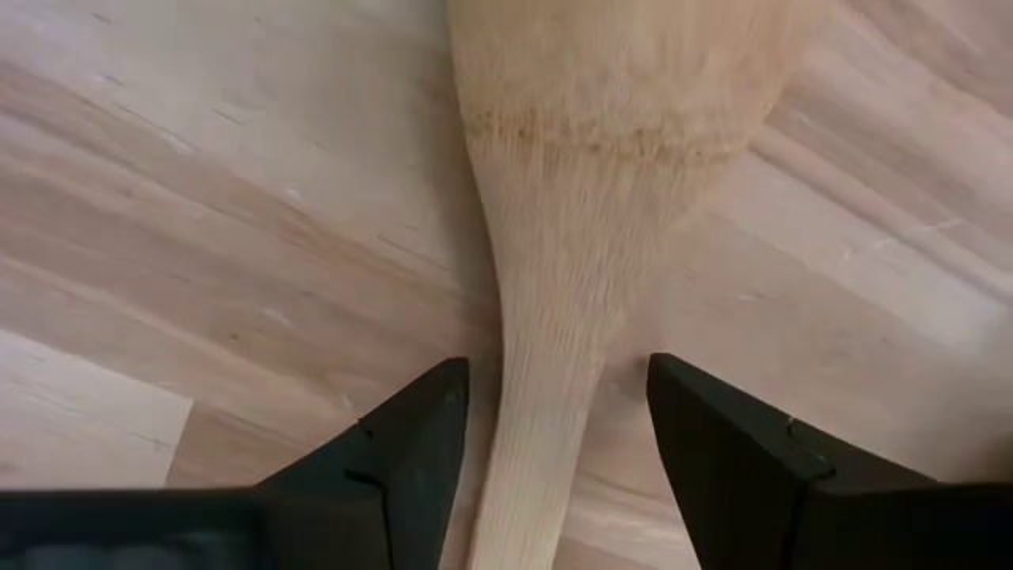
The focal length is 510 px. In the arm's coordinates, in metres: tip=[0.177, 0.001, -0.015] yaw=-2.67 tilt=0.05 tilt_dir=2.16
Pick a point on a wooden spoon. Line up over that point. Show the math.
Wooden spoon: at (610, 189)
Spot straight below the gripper: (565, 371)
Offset right in the image ~ 0.005 m
Offset up in the image ~ 0.040 m
Image right, in the arm's axes = (cos(yaw), sin(yaw)) = (cos(-2.67), sin(-2.67)) = (-0.891, -0.454)
Image up, in the arm's axes = (-sin(yaw), cos(yaw)) = (0.454, -0.891)
Move = offset right * image right + offset up * image up = 0.005 * (-0.891, -0.454) + 0.040 * (0.454, -0.891) = (0.014, -0.038) m
Goal = tip + move = (0.177, 0.001) + (0.014, -0.038) = (0.191, -0.037) m
Distance to move = sqrt(0.014**2 + (-0.038)**2) = 0.040 m
Lined up already (within 0.02 m)? 0.040 >= 0.02, so no
